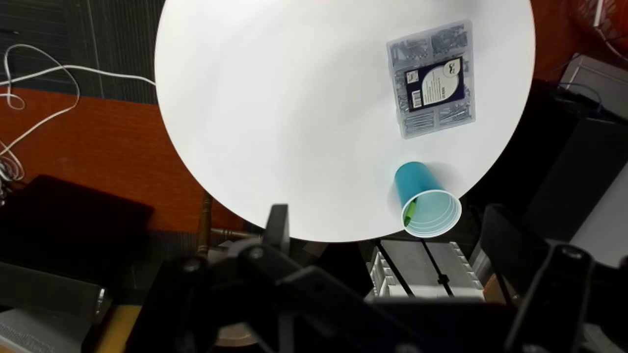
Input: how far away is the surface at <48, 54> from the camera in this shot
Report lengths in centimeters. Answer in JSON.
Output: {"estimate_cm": 120}
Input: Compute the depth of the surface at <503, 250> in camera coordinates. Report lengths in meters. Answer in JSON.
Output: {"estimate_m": 0.14}
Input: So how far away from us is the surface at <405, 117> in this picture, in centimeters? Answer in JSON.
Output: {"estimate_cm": 60}
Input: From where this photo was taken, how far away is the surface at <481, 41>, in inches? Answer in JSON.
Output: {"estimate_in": 21}
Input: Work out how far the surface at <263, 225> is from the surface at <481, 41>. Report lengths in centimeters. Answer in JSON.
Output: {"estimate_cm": 49}
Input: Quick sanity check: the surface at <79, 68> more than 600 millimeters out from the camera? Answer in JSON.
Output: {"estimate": true}
